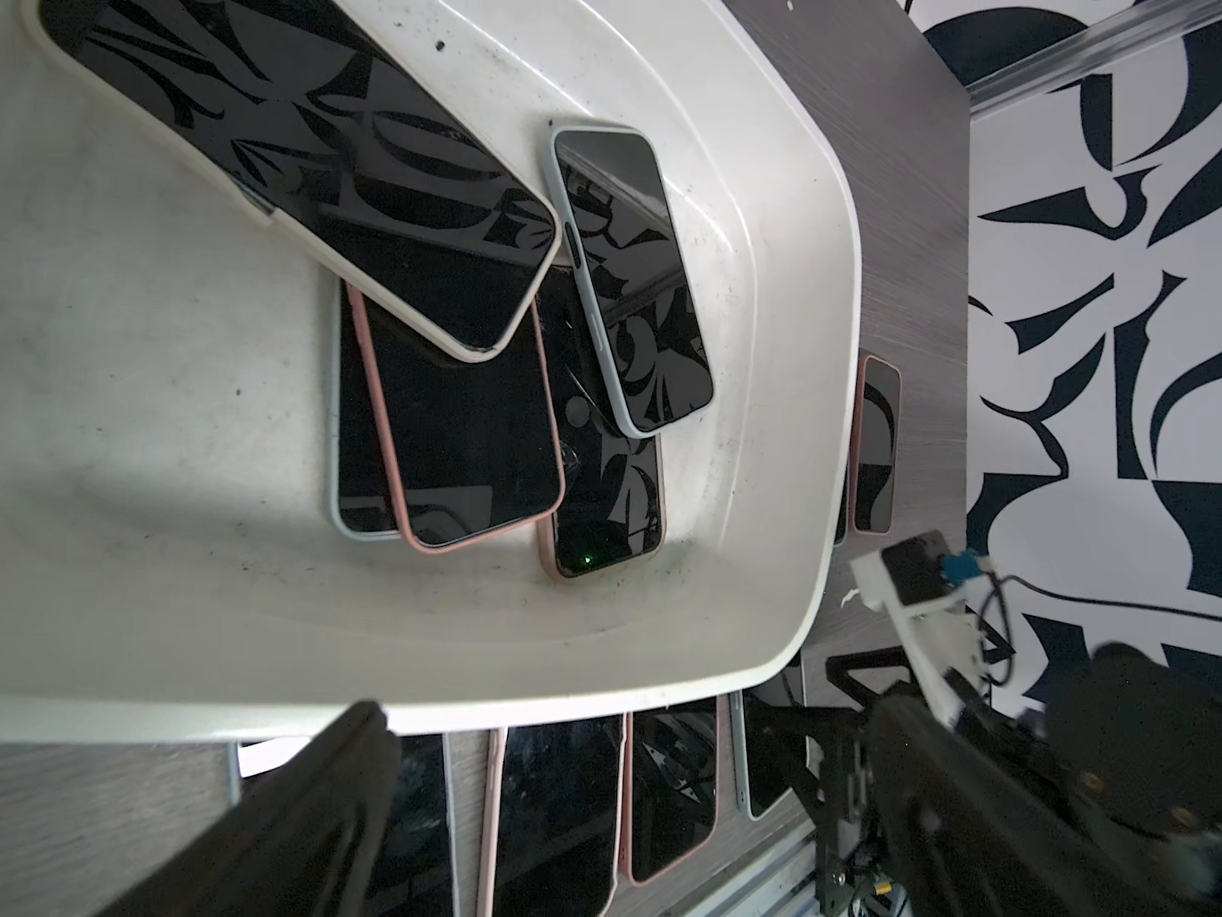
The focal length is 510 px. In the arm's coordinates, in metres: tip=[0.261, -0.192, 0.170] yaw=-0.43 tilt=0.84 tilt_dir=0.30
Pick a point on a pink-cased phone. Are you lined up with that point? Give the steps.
Pink-cased phone: at (357, 297)
Spot straight below the gripper: (387, 591)
Offset right in the picture: about -0.018 m
Offset up in the picture: about 0.105 m
Picture right, in the arm's axes = (cos(yaw), sin(yaw)) = (cos(-0.43), sin(-0.43)) = (0.909, -0.417)
Picture up, in the arm's axes = (-sin(yaw), cos(yaw)) = (0.417, 0.909)
Move = offset right * picture right + offset up * picture up = -0.018 * (0.909, -0.417) + 0.105 * (0.417, 0.909) = (0.027, 0.103) m
Goal = tip + move = (0.261, -0.192) + (0.027, 0.103) = (0.288, -0.089) m
Distance to move = sqrt(0.027^2 + 0.103^2) = 0.106 m
Lined up (within 0.02 m)? 0.106 >= 0.02, so no
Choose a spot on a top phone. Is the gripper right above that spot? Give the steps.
Top phone: at (606, 186)
Spot straight below the gripper: (387, 591)
Offset right in the picture: about 0.099 m
Offset up in the picture: about 0.184 m
Picture right, in the arm's axes = (cos(yaw), sin(yaw)) = (cos(-0.43), sin(-0.43)) = (0.909, -0.417)
Picture up, in the arm's axes = (-sin(yaw), cos(yaw)) = (0.417, 0.909)
Move = offset right * picture right + offset up * picture up = 0.099 * (0.909, -0.417) + 0.184 * (0.417, 0.909) = (0.167, 0.126) m
Goal = tip + move = (0.261, -0.192) + (0.167, 0.126) = (0.428, -0.066) m
Distance to move = sqrt(0.167^2 + 0.126^2) = 0.209 m
Lined up (within 0.02 m)? 0.209 >= 0.02, so no
